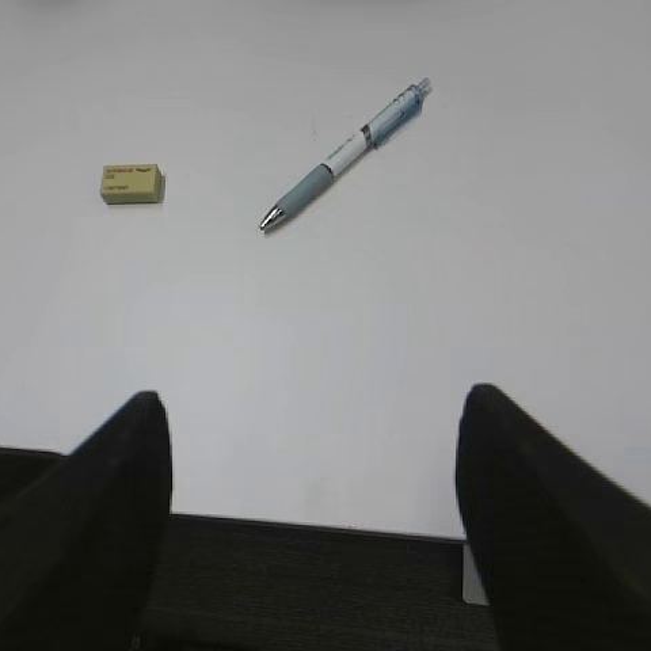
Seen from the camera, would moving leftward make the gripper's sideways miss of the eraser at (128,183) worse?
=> no
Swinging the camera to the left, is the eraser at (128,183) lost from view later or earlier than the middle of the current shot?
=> later
